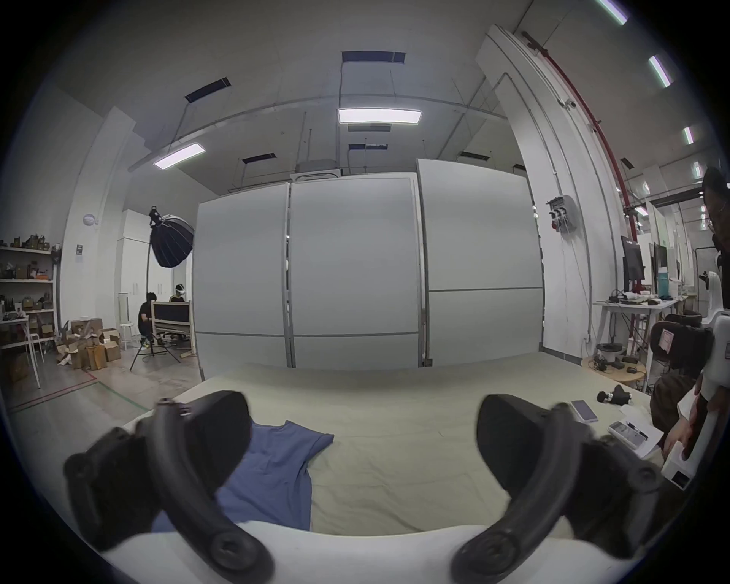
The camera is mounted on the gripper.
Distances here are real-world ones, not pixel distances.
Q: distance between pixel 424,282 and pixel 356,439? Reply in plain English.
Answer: 1.24 m
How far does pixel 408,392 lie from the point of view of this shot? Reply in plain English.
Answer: Roughly 0.86 m.
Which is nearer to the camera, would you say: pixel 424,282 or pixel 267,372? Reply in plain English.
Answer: Looks like pixel 267,372.
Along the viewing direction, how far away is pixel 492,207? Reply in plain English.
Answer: Maybe 1.55 m.
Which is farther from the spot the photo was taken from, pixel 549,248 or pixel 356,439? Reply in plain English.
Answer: Pixel 549,248 is the farther one.
